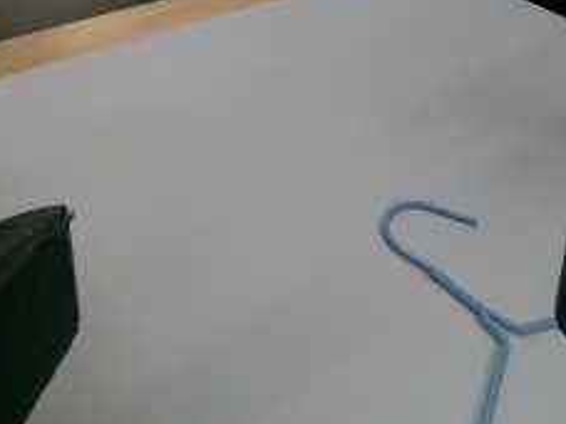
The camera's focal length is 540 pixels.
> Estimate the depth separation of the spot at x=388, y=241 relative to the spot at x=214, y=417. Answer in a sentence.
In this image, the spot at x=388, y=241 is behind the spot at x=214, y=417 by roughly 8.1 centimeters.
